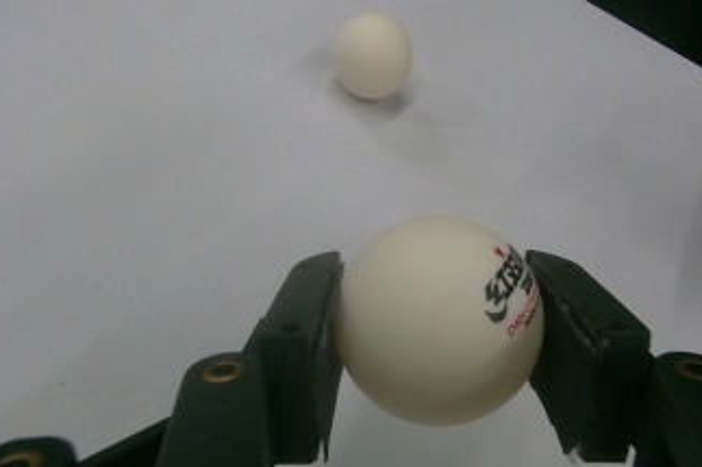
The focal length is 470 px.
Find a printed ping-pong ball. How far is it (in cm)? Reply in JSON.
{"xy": [440, 313], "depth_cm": 6.2}
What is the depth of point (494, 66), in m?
0.29
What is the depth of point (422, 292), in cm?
6.3
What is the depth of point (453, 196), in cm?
22.4
